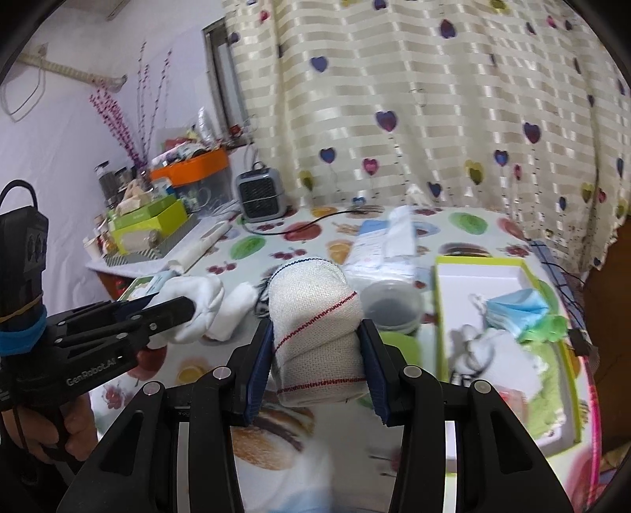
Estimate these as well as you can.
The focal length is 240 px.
Q1. In this picture, how far from the camera is the fruit-print tablecloth at (x=276, y=244), in centimeters? Roughly is fine. Spell it out.
A1. fifty centimetres

Q2. Tell me how far into the scene the blue face mask at (x=512, y=312) sits, measured from the camera. Measure in centimeters. Roughly is fine. Spell it out.
A2. seventeen centimetres

Q3. how far the blue face mask at (x=512, y=312) from the dark lidded tub at (x=390, y=304)
Measure in centimeters. Roughly is fine. Spell it out.
A3. thirteen centimetres

Q4. the dark lidded tub at (x=390, y=304) further from lens than the spot at (x=156, y=298)
(Y/N)
A4. Y

Q5. Where along the depth axis is the spot at (x=308, y=218), counting from the camera, in centimeters? Roughly is fine. Spell it out.
A5. fifty-eight centimetres

